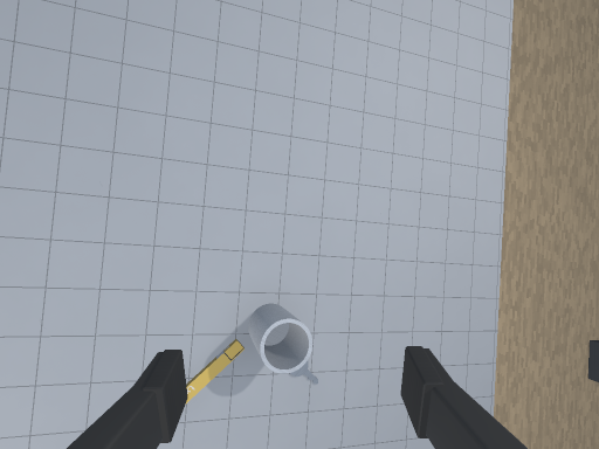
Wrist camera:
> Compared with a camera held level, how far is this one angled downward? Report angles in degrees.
73°
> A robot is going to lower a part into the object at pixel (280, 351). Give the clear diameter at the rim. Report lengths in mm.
39 mm
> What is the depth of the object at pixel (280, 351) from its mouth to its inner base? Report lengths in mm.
62 mm
